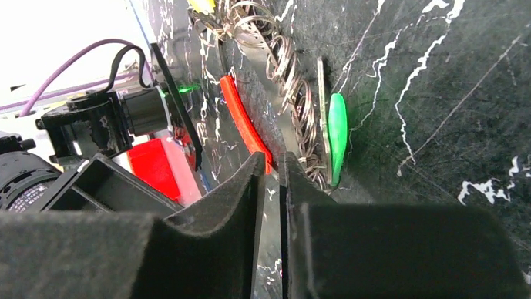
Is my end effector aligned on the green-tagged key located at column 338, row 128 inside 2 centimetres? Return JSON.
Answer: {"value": false}
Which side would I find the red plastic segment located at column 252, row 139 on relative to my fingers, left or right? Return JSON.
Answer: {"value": "left"}
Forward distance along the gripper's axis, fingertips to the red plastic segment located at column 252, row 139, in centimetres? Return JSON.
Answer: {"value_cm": 5.3}
